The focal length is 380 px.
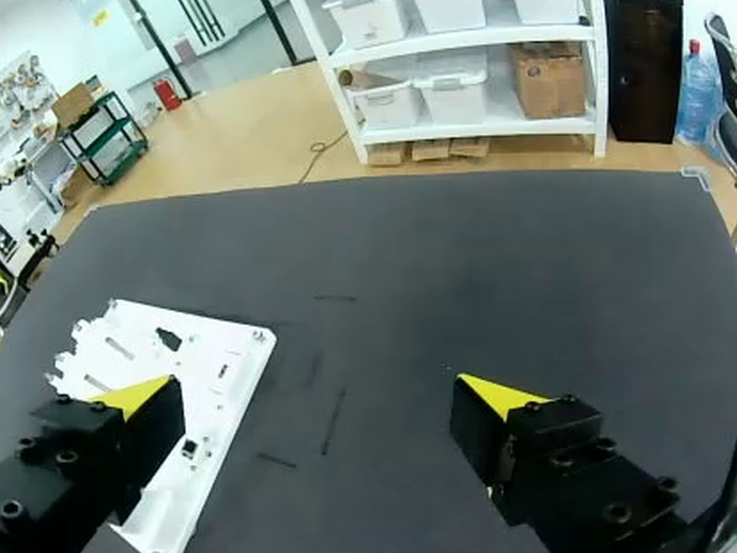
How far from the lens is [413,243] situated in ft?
1.25

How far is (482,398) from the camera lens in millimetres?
97

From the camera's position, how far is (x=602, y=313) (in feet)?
0.88

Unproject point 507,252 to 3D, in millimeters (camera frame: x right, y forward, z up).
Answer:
(131, 337, 21)

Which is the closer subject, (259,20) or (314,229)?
(314,229)

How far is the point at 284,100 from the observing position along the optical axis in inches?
95.10

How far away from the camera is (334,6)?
1.13 meters

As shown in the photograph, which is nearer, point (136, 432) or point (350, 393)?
point (136, 432)

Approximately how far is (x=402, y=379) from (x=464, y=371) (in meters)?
0.05

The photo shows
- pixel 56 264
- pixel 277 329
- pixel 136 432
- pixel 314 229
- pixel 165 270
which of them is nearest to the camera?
pixel 136 432

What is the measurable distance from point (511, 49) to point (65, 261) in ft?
5.34

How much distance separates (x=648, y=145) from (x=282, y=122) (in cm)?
204.6

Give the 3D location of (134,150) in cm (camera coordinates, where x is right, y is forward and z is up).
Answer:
(-197.3, 263.7, 105.6)

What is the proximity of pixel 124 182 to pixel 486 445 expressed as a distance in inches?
128.77

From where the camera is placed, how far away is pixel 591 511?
1.99 inches

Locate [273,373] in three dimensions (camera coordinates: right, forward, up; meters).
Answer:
(-0.085, 0.329, -0.090)

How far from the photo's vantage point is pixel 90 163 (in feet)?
7.57

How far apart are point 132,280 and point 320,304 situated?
1.099 feet

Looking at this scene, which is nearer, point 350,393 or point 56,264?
point 350,393

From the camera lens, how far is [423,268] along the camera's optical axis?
35.7 centimetres

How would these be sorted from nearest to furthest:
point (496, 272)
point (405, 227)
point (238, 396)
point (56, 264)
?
point (238, 396), point (496, 272), point (405, 227), point (56, 264)

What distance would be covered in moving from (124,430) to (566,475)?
96mm

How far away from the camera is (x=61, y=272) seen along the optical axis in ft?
2.02
